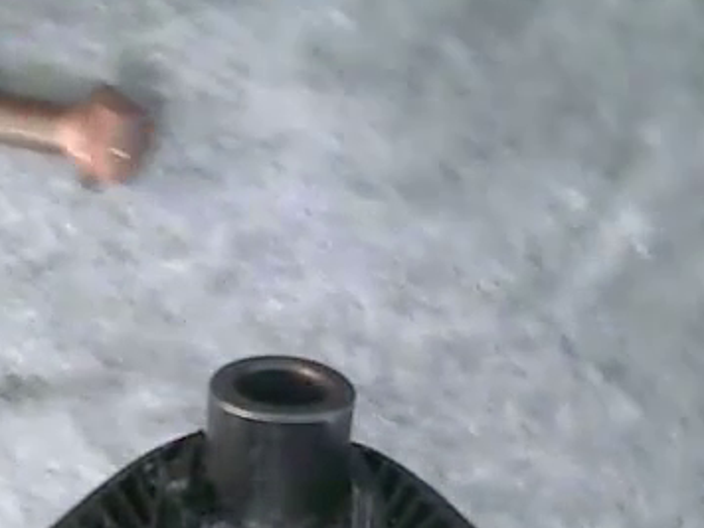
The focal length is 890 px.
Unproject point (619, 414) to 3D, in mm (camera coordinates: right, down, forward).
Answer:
(57, 32, 191)

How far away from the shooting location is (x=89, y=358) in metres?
0.192

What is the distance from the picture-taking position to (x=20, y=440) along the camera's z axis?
0.200 meters

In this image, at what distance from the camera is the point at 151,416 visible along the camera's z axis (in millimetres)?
194

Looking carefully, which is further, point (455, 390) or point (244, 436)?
point (455, 390)

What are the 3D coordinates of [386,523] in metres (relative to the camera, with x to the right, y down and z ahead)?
(0.004, 0.033, 0.111)

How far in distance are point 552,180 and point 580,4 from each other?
0.108 feet

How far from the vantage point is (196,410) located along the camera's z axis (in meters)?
0.194

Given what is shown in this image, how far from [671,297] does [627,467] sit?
39 mm

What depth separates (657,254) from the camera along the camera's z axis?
0.182m

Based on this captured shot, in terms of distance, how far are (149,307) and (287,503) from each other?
0.088 metres

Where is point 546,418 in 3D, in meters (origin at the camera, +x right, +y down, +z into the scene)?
(0.042, 0.033, 0.191)

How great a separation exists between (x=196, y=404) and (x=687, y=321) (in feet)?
0.345

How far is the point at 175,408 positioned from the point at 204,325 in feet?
0.068

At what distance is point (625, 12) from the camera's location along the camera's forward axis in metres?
0.171

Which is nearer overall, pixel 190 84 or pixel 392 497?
pixel 392 497

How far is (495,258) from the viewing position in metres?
0.184

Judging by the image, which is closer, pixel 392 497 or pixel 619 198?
pixel 392 497

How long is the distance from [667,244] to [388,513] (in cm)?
9.7

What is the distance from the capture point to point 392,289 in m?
0.186

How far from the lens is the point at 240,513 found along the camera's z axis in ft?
0.366
